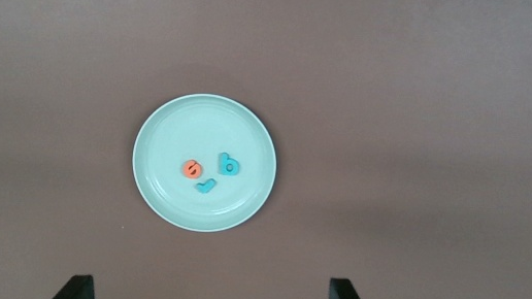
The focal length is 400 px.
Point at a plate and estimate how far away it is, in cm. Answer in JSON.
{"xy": [203, 160], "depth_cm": 57.2}
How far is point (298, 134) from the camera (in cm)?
56.4
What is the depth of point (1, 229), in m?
0.61
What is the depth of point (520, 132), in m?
0.55
